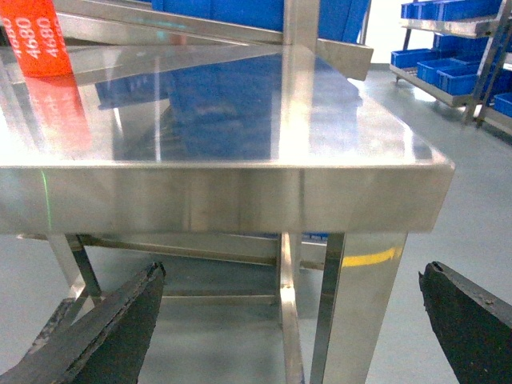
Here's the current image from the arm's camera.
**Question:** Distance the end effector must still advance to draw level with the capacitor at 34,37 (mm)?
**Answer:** approximately 288 mm

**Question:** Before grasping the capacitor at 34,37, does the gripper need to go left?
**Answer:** yes

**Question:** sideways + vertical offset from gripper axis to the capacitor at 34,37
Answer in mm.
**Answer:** 248 mm left and 49 mm up

